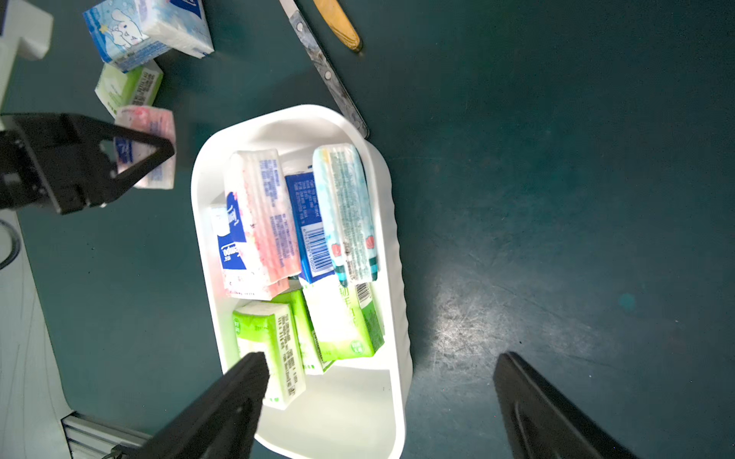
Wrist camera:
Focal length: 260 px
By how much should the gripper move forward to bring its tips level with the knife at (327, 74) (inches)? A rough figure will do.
7 in
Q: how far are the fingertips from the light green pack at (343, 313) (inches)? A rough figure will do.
5 in
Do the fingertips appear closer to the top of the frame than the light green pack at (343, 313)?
No
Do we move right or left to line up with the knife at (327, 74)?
Left
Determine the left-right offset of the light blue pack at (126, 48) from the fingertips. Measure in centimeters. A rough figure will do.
25 cm left
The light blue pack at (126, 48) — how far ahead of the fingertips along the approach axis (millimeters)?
239 mm
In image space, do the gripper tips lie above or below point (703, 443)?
Above
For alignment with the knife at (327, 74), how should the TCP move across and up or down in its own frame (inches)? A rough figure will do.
2 in left, 4 in up
